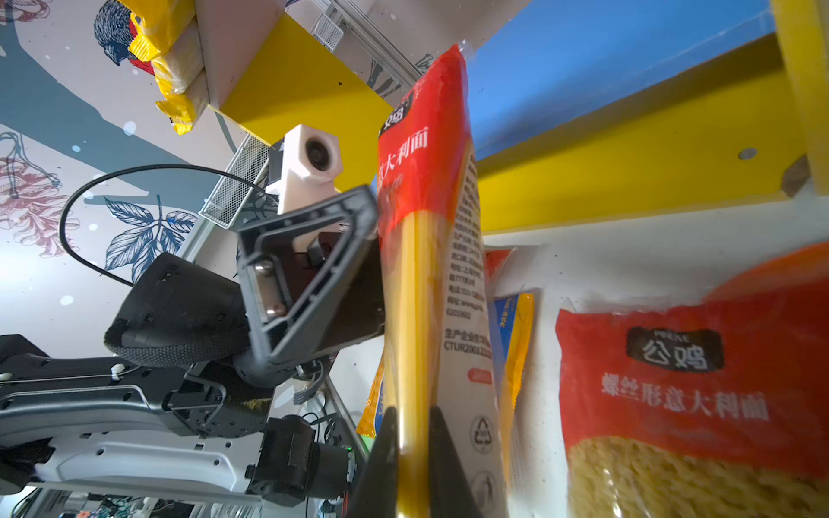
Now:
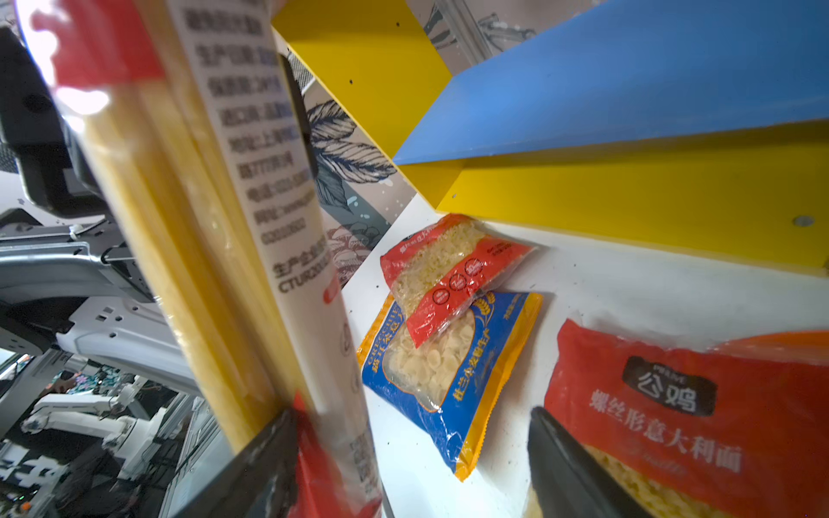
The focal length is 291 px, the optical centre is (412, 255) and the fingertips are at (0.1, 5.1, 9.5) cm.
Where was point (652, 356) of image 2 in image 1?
[650, 323]
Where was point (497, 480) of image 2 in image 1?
[535, 504]
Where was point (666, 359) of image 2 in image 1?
[664, 321]
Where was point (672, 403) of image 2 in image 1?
[683, 365]
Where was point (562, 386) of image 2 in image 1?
[572, 380]
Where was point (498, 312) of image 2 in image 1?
[493, 322]
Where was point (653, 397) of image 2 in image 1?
[663, 364]
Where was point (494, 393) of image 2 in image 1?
[509, 408]
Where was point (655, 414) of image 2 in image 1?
[669, 382]
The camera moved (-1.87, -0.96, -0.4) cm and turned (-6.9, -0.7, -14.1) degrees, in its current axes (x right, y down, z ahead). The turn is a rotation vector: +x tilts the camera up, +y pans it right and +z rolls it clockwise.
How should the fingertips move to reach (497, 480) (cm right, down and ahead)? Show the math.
Same point in image 1: (535, 504)
Lens distortion: small, but non-square pixels can throw off triangulation
Depth by eye ≈ 26.7 cm
Right of the camera ≈ 7.8 cm
Down from the camera ≈ 19.2 cm
Offset = (right, down, depth) - fingertips = (7.8, 19.2, 26.7) - (0.1, 5.1, 9.5) = (7.7, 14.1, 17.2) cm
Between the fingers? no
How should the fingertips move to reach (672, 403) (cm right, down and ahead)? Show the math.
Same point in image 1: (683, 365)
Lens distortion: small, but non-square pixels can throw off triangulation
Depth by eye ≈ 19.2 cm
Right of the camera ≈ 17.2 cm
Down from the camera ≈ 9.1 cm
Offset = (right, down, depth) - fingertips = (17.2, 9.1, 19.2) - (0.1, 5.1, 9.5) = (17.1, 4.0, 9.7) cm
Between the fingers? no
